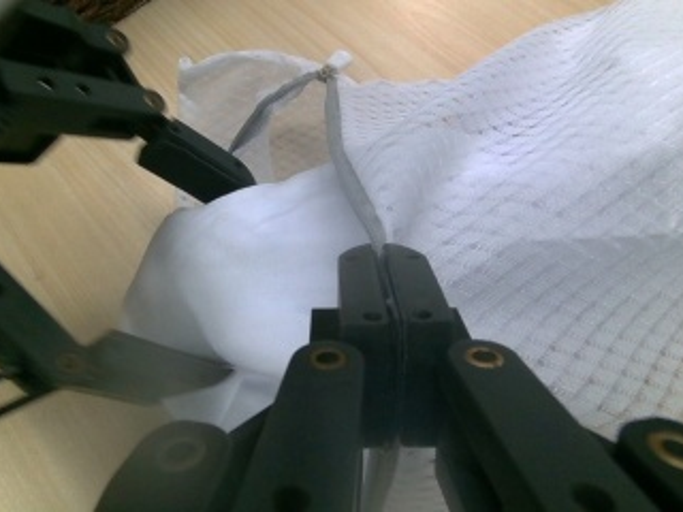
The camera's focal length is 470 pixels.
Between the spot at (355, 301) and the spot at (90, 97), the one that comes first in depth is the spot at (355, 301).
By my estimate, the spot at (353, 41) is 29.0 cm from the camera.
The segment joining the spot at (212, 344) and the spot at (152, 203) has a length of 14.1 cm.
Comparing the spot at (487, 129) and the spot at (457, 461), the more distant object is the spot at (487, 129).
Between the spot at (152, 203) and the spot at (212, 344), the nearer to the camera turns out to be the spot at (212, 344).
The distance separating the spot at (355, 301) and the spot at (90, 97) is roughly 10.4 cm.
